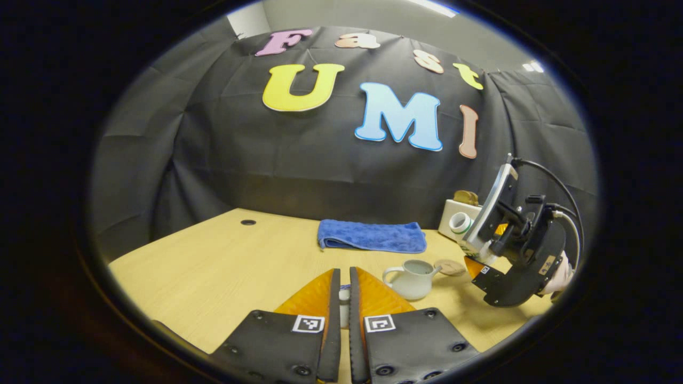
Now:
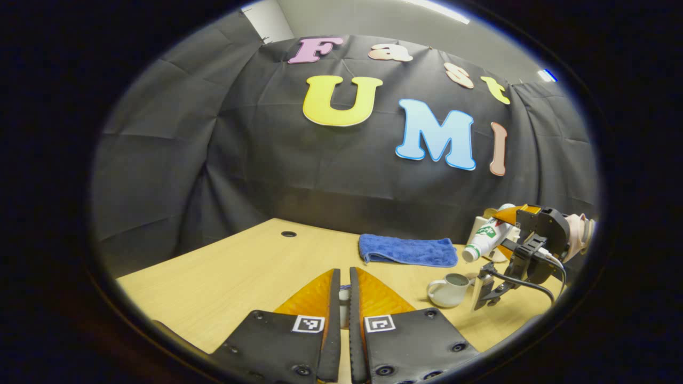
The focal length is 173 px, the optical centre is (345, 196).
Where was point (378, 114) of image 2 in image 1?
[338, 98]
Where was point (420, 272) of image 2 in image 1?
[383, 258]
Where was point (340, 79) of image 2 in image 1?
[302, 67]
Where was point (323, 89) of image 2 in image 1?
[284, 77]
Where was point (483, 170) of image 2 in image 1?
[452, 152]
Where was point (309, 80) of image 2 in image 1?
[272, 70]
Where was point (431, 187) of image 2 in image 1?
[394, 169]
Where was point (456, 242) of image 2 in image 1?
[426, 227]
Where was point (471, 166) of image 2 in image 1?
[438, 147]
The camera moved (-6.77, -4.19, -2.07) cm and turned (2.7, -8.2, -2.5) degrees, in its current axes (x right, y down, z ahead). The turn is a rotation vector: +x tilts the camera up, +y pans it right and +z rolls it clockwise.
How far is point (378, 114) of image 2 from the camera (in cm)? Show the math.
In image 1: (338, 98)
Lens distortion: too large to triangulate
Depth by eye: about 70.0 cm
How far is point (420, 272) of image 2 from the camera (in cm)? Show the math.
In image 1: (383, 258)
Lens distortion: too large to triangulate
Depth by eye: about 43.9 cm
